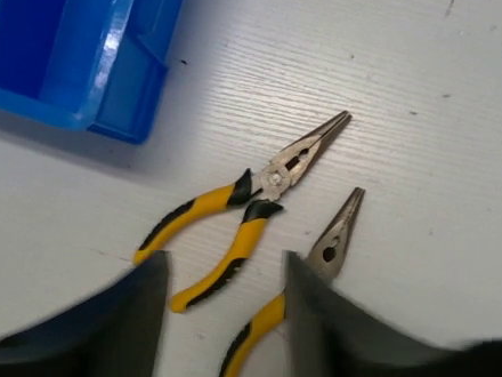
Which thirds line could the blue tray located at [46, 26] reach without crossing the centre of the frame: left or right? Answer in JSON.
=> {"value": "left"}
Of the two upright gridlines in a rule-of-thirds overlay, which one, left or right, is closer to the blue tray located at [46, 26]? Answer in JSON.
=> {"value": "left"}
